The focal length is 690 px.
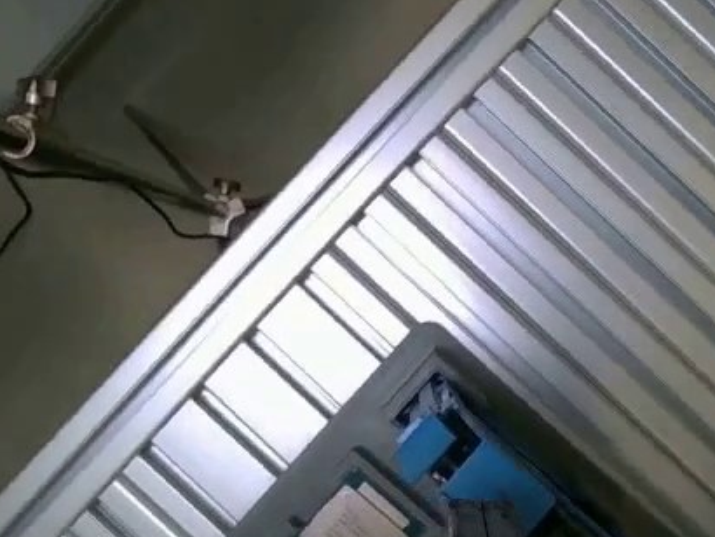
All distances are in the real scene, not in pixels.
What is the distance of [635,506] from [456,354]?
118mm

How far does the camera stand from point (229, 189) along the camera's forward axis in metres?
0.875

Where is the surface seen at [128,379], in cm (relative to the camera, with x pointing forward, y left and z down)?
(35.3, 11.4, 5.6)

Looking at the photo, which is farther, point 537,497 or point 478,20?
point 478,20

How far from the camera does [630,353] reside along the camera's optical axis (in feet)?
1.071

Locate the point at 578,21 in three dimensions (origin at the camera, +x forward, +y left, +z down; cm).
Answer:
(34.1, -11.1, -12.4)

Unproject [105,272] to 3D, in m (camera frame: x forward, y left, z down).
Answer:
(1.241, 0.433, 0.010)

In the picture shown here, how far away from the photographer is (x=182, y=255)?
1.229m

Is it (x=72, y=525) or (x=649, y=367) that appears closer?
(x=649, y=367)

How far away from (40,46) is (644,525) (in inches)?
43.73

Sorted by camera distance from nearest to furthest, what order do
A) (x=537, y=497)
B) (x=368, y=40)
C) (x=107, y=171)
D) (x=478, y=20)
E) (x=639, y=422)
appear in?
1. (x=537, y=497)
2. (x=639, y=422)
3. (x=478, y=20)
4. (x=107, y=171)
5. (x=368, y=40)

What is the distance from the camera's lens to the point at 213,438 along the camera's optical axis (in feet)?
1.141

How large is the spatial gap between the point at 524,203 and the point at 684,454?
149 millimetres

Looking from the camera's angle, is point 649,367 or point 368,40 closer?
point 649,367

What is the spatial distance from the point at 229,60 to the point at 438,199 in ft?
3.208

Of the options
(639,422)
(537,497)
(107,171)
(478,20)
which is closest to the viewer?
(537,497)

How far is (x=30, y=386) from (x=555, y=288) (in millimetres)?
1142

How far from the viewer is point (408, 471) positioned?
6.89 inches

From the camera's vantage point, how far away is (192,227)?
122.4 cm

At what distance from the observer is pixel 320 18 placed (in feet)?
3.989

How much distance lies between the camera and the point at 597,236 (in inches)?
13.13

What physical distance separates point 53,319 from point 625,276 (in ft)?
3.712

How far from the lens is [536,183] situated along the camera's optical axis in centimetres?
33.7
